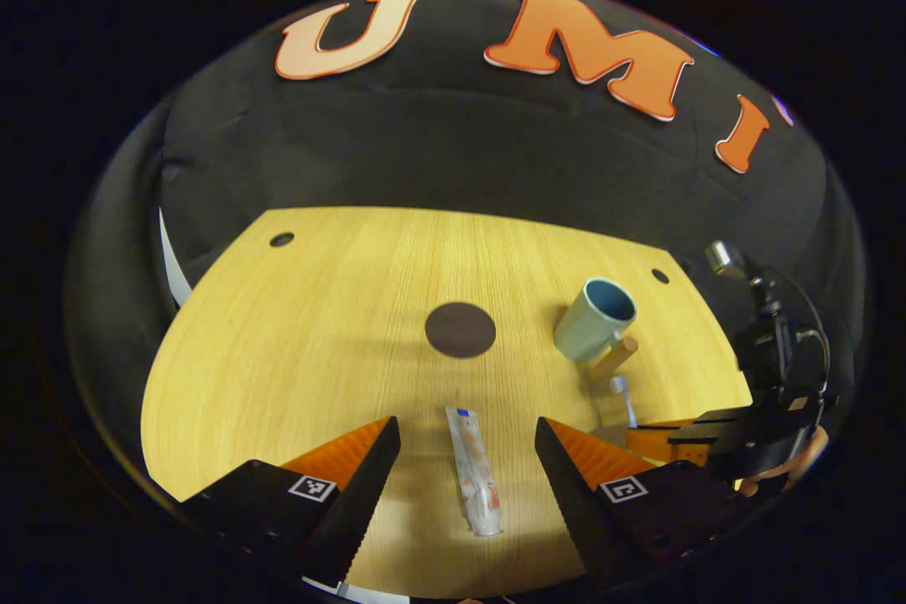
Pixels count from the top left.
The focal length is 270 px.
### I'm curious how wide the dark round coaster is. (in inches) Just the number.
3.5

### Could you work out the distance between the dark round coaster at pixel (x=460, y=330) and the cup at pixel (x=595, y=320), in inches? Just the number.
6.3

